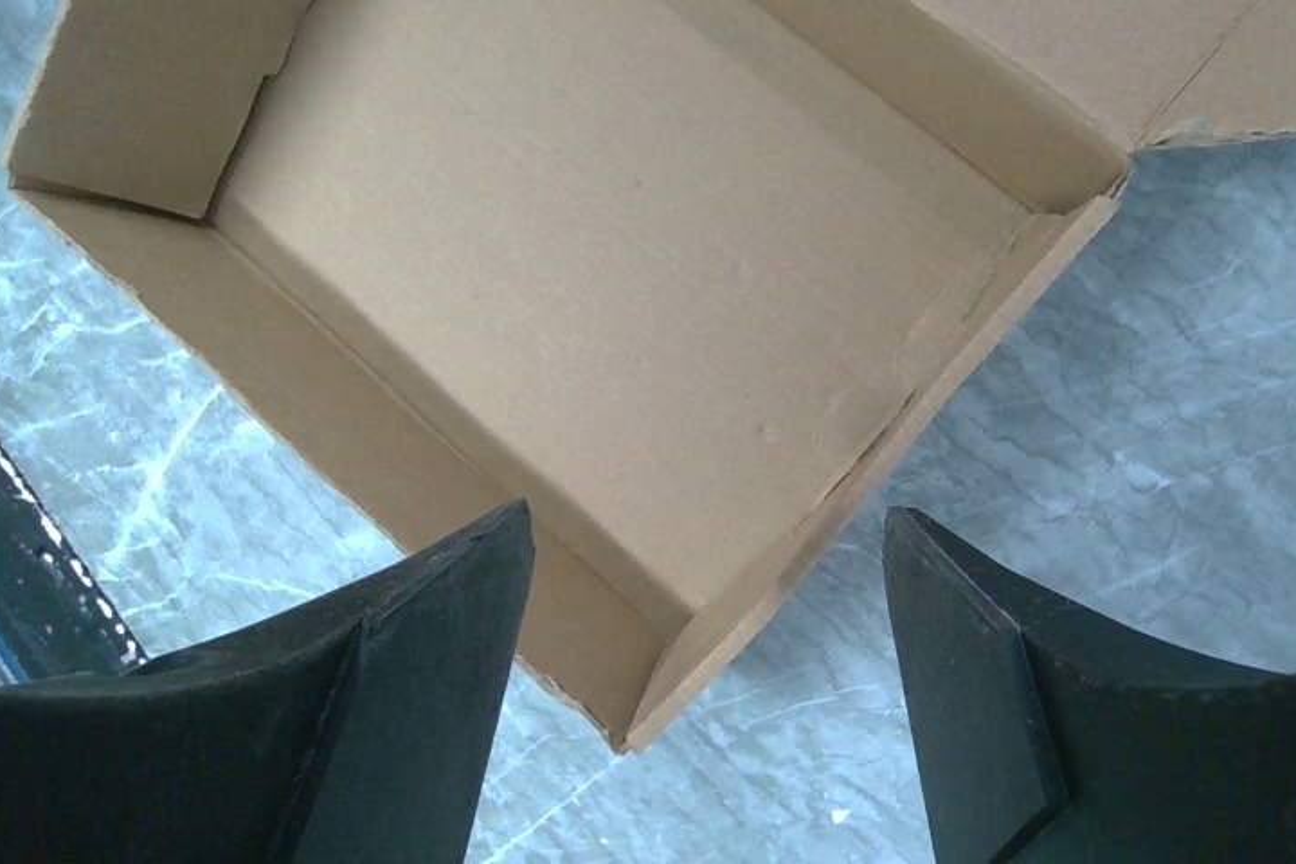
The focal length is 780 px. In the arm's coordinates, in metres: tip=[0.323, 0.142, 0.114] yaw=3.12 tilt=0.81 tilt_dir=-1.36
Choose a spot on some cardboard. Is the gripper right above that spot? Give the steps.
Cardboard: pixel (598, 260)
Spot straight below the gripper: (798, 458)
Offset right in the image ≈ -0.066 m
Offset up in the image ≈ 0.064 m
Image right, in the arm's axes = (cos(yaw), sin(yaw)) = (cos(3.12), sin(3.12)) = (-1.000, 0.022)
Image up, in the arm's axes = (-sin(yaw), cos(yaw)) = (-0.022, -1.000)
Move = offset right × image right + offset up × image up = -0.066 × (-1.000, 0.022) + 0.064 × (-0.022, -1.000) = (0.065, -0.065) m
Goal = tip + move = (0.323, 0.142) + (0.065, -0.065) = (0.388, 0.077) m
Length of the move = √(0.065² + (-0.065)²) = 0.092 m
Lined up (within 0.02 m)? 0.092 ≥ 0.02, so no
